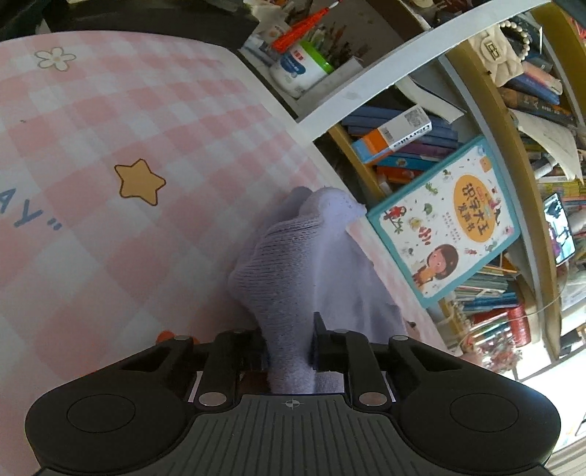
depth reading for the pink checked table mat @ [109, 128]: 134 millimetres
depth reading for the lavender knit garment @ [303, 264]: 130 millimetres
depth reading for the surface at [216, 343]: 89 millimetres
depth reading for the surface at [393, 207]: 447 millimetres
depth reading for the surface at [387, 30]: 491 millimetres
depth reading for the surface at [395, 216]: 453 millimetres
